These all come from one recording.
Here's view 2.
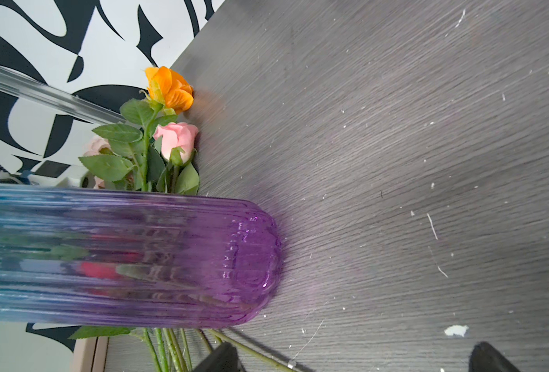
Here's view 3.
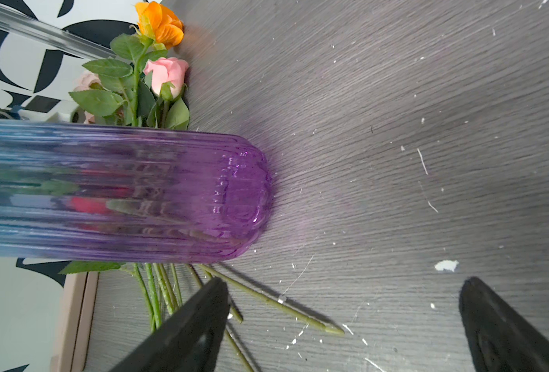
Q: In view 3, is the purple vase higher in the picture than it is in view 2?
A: yes
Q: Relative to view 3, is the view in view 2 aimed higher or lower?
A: higher
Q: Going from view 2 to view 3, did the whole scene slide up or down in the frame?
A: up
